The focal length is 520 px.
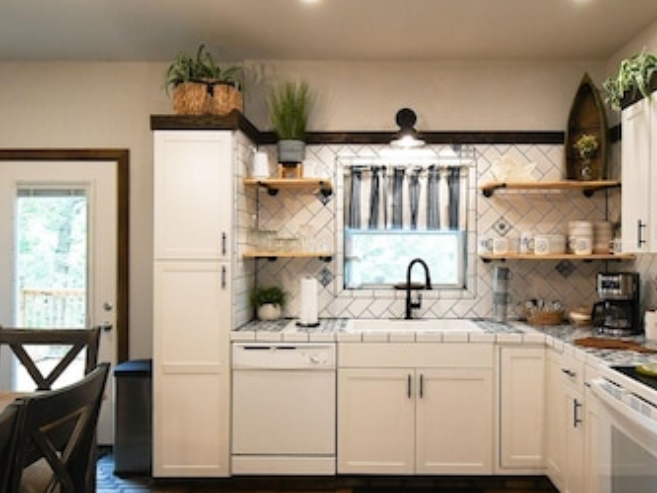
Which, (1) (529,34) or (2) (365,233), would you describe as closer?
(1) (529,34)

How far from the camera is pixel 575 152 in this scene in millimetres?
3530

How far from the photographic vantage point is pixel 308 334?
10.4 ft

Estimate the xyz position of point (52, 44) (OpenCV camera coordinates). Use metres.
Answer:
(-1.82, -1.34, 3.66)

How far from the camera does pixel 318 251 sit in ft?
12.3

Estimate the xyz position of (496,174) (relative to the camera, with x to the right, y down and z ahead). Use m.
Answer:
(1.19, -0.50, 3.58)

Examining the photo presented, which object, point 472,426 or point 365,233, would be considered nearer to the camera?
point 472,426

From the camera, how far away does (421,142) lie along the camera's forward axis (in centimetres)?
318

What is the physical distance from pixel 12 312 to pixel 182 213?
1.70m

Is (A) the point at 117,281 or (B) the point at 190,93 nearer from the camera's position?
(B) the point at 190,93

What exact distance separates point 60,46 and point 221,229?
175 cm

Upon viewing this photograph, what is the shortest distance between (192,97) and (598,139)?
2.65 metres

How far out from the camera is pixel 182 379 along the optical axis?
10.6 ft

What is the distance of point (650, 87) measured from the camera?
2.45 metres

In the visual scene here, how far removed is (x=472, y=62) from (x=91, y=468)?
3.33 m

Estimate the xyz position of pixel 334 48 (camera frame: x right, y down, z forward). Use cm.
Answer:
(6, -133, 354)

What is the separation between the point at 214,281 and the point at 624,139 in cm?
250

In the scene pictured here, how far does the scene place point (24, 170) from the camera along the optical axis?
4.00m

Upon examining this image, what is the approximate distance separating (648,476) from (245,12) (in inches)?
117

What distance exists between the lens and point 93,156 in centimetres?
392

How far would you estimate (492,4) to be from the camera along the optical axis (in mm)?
2838
